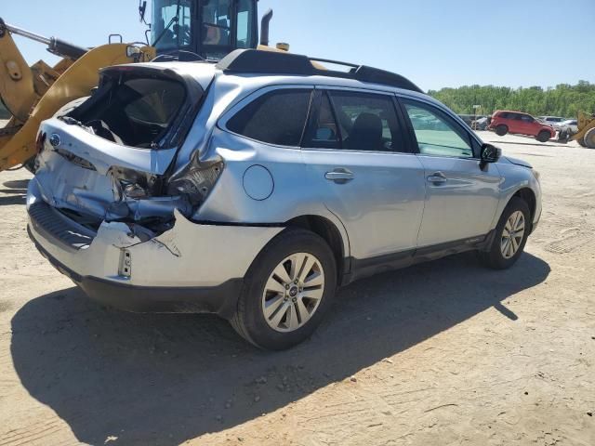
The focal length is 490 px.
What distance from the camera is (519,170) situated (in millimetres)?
5141

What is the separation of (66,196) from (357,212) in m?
1.99

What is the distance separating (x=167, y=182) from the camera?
2.81m

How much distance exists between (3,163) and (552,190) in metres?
10.5

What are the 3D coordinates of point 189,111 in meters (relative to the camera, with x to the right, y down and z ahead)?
(-0.65, -0.67, 2.96)

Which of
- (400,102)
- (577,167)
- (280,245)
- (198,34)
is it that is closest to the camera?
(280,245)

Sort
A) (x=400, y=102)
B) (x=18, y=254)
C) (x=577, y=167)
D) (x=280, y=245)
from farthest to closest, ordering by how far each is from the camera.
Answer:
(x=577, y=167) > (x=18, y=254) > (x=400, y=102) > (x=280, y=245)

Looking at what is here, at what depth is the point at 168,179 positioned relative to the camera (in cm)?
281

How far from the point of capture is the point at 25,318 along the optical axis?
3.62 metres

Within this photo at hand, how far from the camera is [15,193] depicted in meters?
8.02

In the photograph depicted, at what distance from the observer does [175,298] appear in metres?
2.78

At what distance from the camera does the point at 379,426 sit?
2.64 metres

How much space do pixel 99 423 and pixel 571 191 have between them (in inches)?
423

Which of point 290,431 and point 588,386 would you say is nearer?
point 290,431

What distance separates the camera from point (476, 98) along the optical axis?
7369cm

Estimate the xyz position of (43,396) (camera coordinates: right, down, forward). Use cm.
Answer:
(-141, 96, 273)

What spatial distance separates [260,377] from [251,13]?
6.90 meters

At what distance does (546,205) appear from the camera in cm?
884

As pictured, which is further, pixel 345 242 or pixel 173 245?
pixel 345 242

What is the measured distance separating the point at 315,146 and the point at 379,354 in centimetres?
150

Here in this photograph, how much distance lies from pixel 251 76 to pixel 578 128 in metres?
30.5

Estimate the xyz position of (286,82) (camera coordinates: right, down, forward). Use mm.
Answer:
(-73, -956, 3334)
